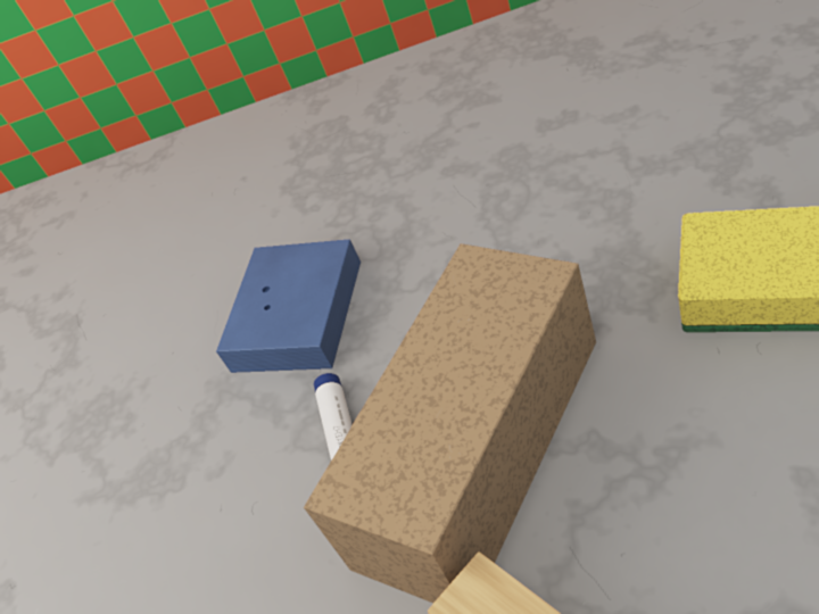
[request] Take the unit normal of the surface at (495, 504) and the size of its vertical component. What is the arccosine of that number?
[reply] 90 deg.
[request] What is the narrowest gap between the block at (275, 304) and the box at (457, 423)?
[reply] 8.4 centimeters.
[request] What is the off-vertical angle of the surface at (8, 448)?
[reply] 90 deg.
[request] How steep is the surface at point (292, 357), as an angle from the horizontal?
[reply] 90 deg.
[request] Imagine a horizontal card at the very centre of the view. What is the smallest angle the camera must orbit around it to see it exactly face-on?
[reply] 44 deg.
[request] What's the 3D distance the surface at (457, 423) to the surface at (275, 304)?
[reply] 20.8 centimeters.
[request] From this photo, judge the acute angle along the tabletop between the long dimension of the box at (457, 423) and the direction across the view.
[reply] 62 deg.
